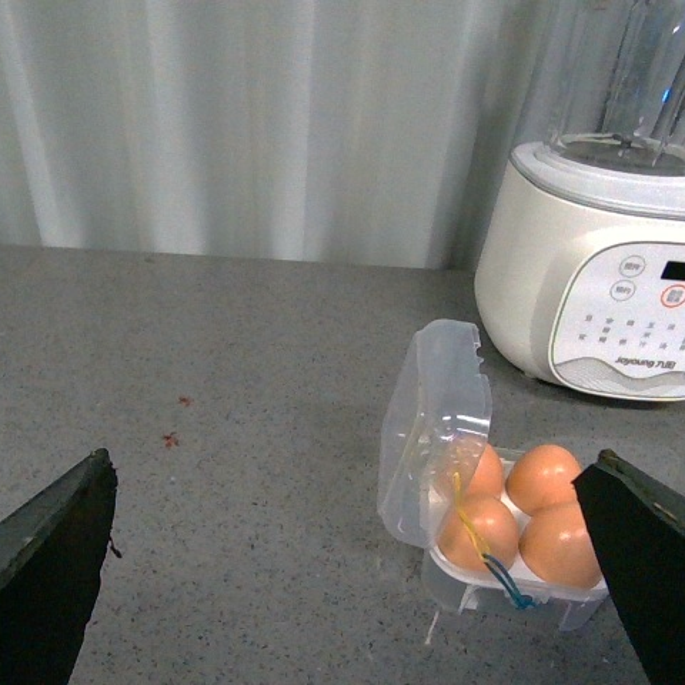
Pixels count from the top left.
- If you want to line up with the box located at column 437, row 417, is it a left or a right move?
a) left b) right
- b) right
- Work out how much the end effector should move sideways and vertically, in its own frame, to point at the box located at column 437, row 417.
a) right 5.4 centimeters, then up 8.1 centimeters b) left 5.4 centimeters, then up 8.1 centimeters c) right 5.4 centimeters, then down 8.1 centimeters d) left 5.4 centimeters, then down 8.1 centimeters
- c) right 5.4 centimeters, then down 8.1 centimeters
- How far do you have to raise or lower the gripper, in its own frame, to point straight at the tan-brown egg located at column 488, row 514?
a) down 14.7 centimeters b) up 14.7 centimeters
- a) down 14.7 centimeters
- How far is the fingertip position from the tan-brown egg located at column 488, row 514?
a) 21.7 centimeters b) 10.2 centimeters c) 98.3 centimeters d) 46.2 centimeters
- a) 21.7 centimeters
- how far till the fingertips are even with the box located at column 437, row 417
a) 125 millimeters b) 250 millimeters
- a) 125 millimeters
